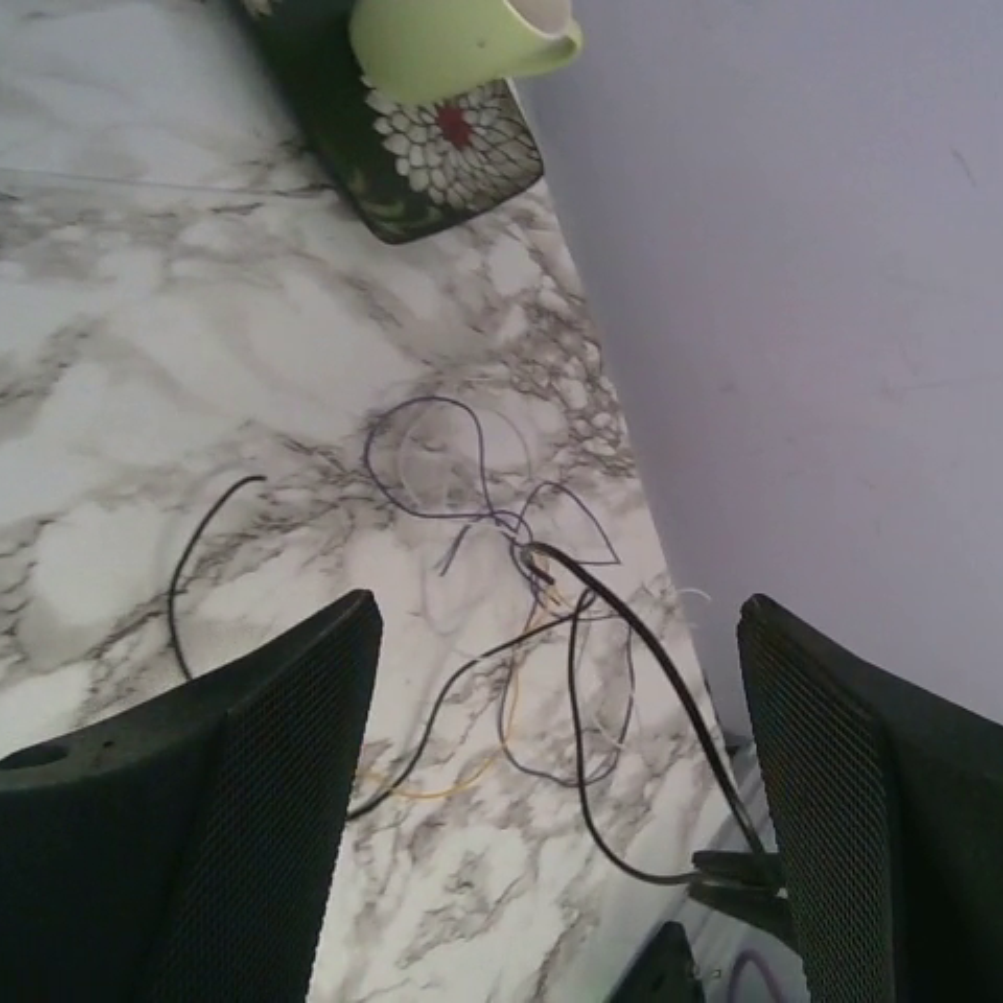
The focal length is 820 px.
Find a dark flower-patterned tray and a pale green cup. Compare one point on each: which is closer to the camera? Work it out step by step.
Dark flower-patterned tray: pixel (416, 168), depth ~ 47.7 cm
Pale green cup: pixel (423, 51), depth ~ 42.9 cm
Depths: 42.9 < 47.7
Closer: pale green cup
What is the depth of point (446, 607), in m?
0.44
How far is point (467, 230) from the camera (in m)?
0.52
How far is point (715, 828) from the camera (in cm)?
62.3
